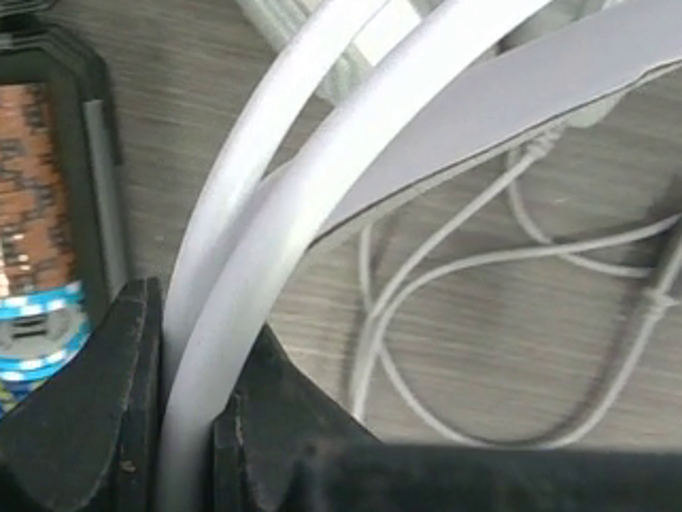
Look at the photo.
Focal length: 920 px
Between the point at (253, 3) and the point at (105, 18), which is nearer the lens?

the point at (253, 3)

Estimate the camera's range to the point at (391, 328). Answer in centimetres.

37.8 centimetres

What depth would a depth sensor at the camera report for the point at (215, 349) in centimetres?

10.0 centimetres

